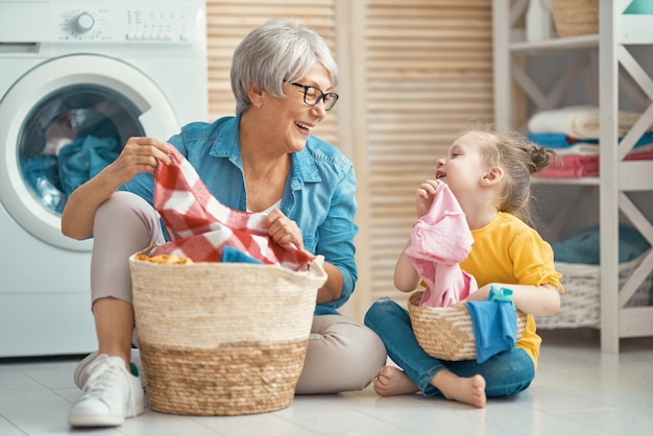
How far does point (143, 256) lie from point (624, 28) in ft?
5.45

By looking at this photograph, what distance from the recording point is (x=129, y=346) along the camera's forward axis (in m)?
3.01

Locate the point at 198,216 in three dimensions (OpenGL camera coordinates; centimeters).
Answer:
(-24, 0, -297)

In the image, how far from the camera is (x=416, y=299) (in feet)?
10.9

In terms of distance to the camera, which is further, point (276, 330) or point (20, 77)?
point (20, 77)

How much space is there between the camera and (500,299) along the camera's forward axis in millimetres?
3010

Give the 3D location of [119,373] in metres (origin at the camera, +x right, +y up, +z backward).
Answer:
(-0.37, -0.28, -2.86)

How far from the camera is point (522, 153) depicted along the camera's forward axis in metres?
3.39

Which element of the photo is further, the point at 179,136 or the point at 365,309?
the point at 365,309

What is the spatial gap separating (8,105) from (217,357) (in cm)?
138

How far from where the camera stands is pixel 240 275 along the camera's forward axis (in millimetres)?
2765

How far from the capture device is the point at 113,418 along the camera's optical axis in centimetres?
276

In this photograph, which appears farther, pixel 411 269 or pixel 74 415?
pixel 411 269

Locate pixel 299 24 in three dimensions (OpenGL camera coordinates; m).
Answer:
(-0.06, 0.40, -3.33)

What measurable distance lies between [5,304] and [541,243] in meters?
1.45

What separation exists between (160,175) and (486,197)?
2.45ft

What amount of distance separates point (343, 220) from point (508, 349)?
0.50 metres

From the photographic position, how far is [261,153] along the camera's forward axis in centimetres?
337

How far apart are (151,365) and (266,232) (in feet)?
1.19

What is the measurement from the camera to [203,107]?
13.6 ft

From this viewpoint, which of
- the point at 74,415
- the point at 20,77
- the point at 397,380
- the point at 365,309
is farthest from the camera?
the point at 365,309

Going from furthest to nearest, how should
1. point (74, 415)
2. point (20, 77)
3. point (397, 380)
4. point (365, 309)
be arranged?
point (365, 309) > point (20, 77) > point (397, 380) > point (74, 415)

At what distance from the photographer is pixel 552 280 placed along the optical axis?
3197 millimetres
